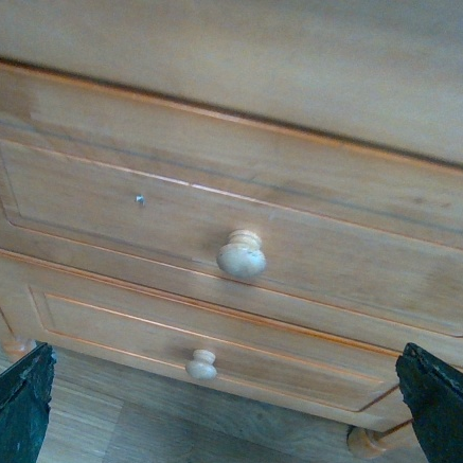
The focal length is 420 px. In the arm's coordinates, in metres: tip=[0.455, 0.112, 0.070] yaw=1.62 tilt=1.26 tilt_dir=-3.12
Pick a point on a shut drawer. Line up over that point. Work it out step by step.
Shut drawer: at (161, 211)
Going straight down, the gripper lands: below the picture
Error right in the picture ≈ -0.015 m
Error up in the picture ≈ 0.117 m
Picture right, in the arm's axes = (cos(yaw), sin(yaw)) = (cos(1.62), sin(1.62)) = (-0.049, 0.999)
Picture up, in the arm's axes = (-sin(yaw), cos(yaw)) = (-0.999, -0.049)
Move = error right * picture right + error up * picture up = -0.015 * (-0.049, 0.999) + 0.117 * (-0.999, -0.049) = (-0.116, -0.021) m
Target = tip + move = (0.455, 0.112) + (-0.116, -0.021) = (0.339, 0.091) m
Distance to move = sqrt((-0.116)^2 + (-0.021)^2) = 0.118 m
Lined up before the move (within 0.02 m)? 0.118 >= 0.02, so no
